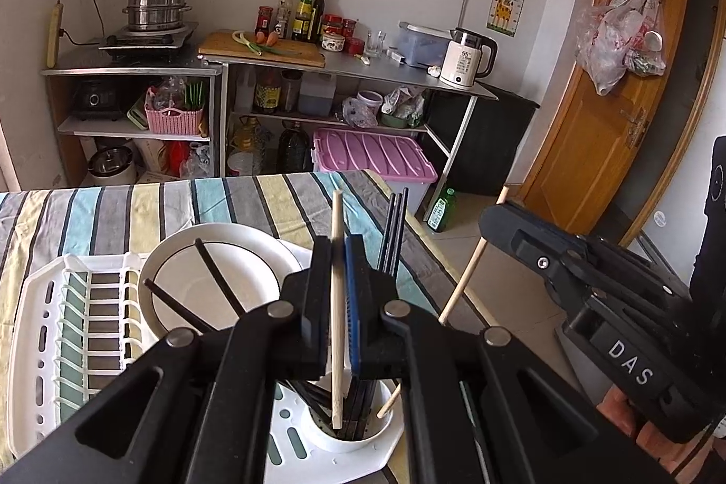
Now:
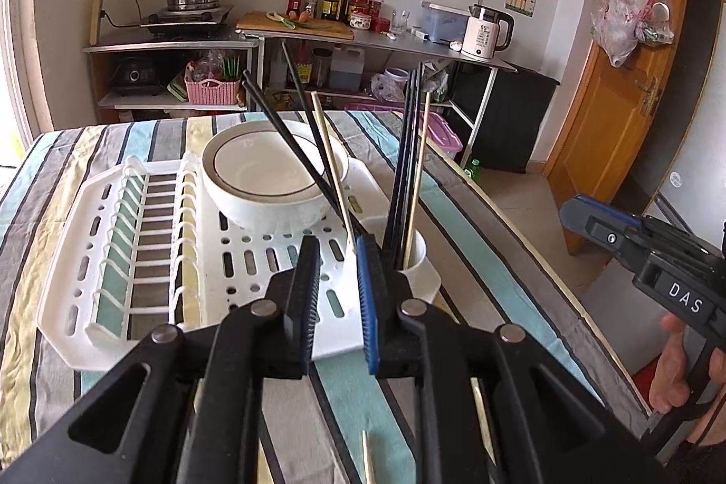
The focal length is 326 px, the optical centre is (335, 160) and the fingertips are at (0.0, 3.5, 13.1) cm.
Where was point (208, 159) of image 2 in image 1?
[150, 274]
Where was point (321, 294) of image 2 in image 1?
[282, 430]
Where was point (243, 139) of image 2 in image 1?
[188, 252]
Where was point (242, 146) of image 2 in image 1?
[187, 260]
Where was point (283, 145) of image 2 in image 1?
[232, 259]
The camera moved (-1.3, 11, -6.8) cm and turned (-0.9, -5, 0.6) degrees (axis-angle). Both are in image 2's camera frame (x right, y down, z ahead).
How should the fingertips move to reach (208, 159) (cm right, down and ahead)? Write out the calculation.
Match in image 1: (150, 274)
Lens distortion: too large to triangulate
Estimated depth ≈ 31.4 cm
Right of the camera ≈ -13.0 cm
Down from the camera ≈ -0.2 cm
From the fingertips = (right, down, depth) − fingertips = (-13.0, -0.2, 31.4) − (0.0, 3.5, 13.1) = (-13.0, -3.7, 18.3) cm
Would closing now pinch that exact spot? no
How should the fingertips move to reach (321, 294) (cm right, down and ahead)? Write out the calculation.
Match in image 1: (282, 430)
Lens distortion: too large to triangulate
Estimated depth ≈ 28.1 cm
Right of the camera ≈ -1.3 cm
Down from the camera ≈ 12.2 cm
From the fingertips = (right, down, depth) − fingertips = (-1.3, 12.2, 28.1) − (0.0, 3.5, 13.1) = (-1.3, 8.7, 15.0) cm
Would closing now pinch that exact spot? no
